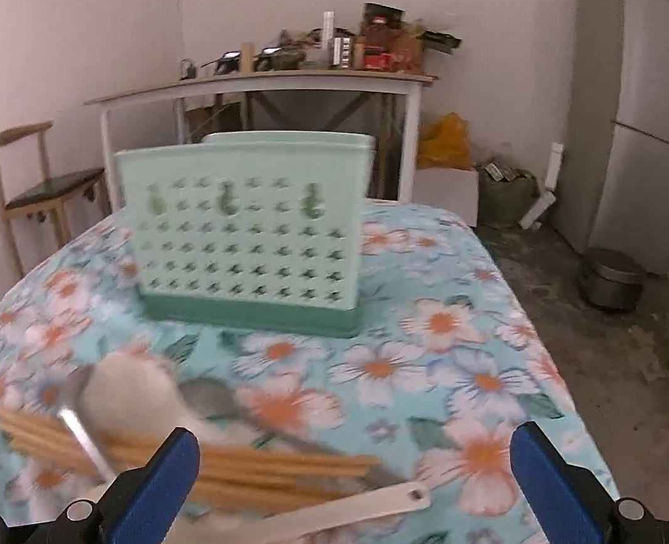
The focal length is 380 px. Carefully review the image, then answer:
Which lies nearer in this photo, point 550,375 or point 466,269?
point 550,375

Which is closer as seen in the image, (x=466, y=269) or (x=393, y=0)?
(x=466, y=269)

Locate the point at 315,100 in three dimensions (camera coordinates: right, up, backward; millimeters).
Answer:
(-115, 978, -2025)

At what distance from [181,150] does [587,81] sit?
2.222 meters

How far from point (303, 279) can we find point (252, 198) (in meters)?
0.069

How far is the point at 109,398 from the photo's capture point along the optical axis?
20.2cm

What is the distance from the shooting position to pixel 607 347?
3.506ft

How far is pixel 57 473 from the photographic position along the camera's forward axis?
151mm

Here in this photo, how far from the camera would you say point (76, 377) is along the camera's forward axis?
202mm

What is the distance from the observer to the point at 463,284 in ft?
1.146

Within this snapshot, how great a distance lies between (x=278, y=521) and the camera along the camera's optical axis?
13.4 cm

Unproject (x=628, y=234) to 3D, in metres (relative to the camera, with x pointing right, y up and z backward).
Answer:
(1.478, 0.249, -1.531)

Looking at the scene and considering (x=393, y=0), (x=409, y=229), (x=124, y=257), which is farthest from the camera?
(x=393, y=0)

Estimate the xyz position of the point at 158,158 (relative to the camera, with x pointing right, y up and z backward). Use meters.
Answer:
(-0.122, 0.082, -0.240)

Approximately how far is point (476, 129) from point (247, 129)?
1.350m

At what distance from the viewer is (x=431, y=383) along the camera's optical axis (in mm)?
234

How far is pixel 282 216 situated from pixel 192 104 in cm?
199.0

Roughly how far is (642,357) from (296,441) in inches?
54.65

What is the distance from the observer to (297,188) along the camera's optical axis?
242 mm

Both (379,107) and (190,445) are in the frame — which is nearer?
(190,445)

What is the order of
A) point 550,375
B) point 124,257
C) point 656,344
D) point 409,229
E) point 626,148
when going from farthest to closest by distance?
point 626,148, point 656,344, point 409,229, point 124,257, point 550,375

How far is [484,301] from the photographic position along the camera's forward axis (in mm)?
329

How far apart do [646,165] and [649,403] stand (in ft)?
4.016
